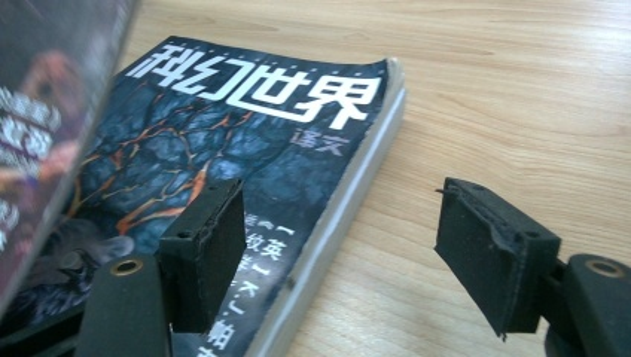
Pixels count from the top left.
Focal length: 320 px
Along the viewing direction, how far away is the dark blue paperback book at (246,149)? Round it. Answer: approximately 0.16 meters
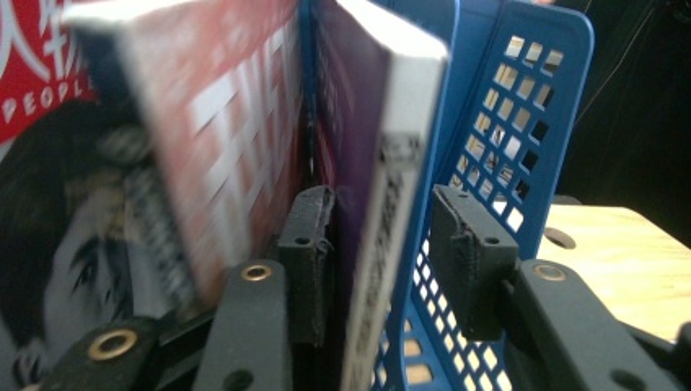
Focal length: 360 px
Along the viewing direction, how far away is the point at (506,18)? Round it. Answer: approximately 0.24 meters
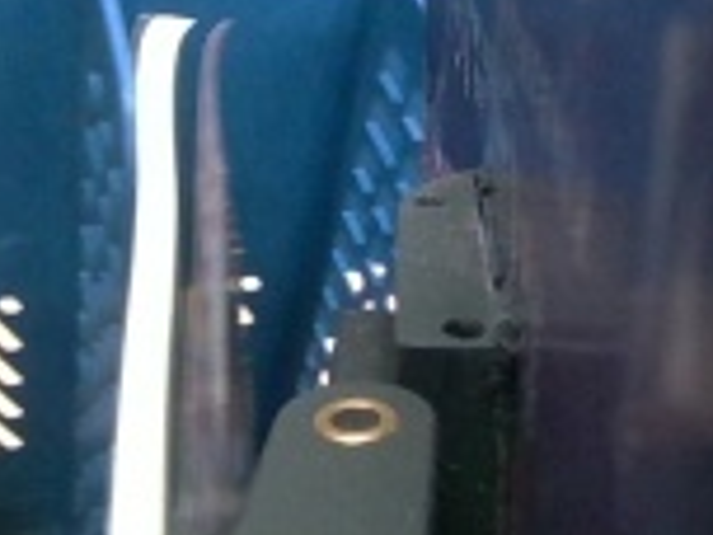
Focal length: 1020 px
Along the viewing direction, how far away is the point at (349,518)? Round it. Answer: approximately 0.07 meters
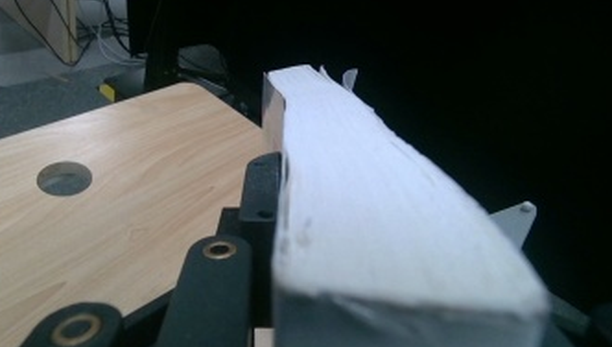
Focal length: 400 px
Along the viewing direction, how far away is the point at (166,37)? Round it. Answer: approximately 1.40 meters
